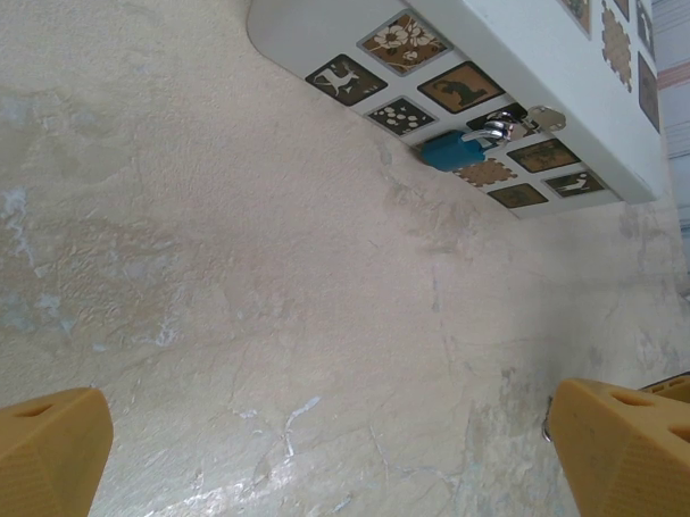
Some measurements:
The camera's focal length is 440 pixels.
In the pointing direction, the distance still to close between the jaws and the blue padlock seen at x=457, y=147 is 15.7 cm.
